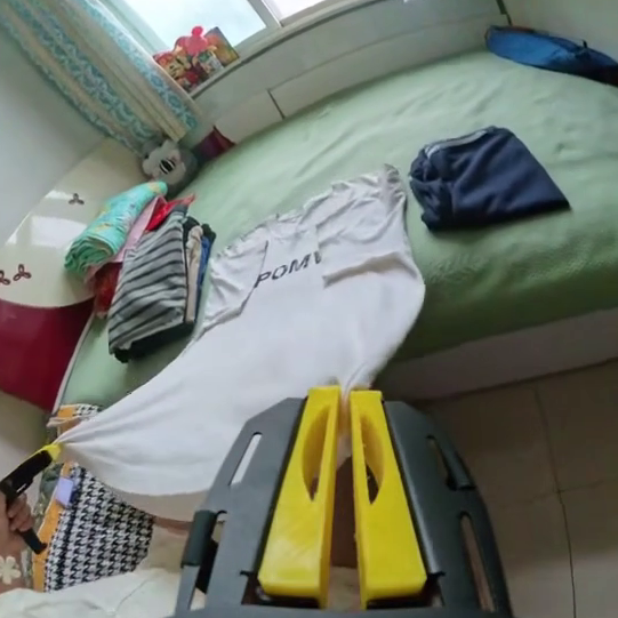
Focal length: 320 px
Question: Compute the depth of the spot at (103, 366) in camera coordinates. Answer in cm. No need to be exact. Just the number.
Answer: 98

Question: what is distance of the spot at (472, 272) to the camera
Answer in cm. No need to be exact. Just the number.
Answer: 44

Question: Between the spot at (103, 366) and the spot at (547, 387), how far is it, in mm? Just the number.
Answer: 1359

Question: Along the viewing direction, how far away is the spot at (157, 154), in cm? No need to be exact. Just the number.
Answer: 175

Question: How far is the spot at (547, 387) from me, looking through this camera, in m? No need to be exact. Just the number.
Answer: 0.65

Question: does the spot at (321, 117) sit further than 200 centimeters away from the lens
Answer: No

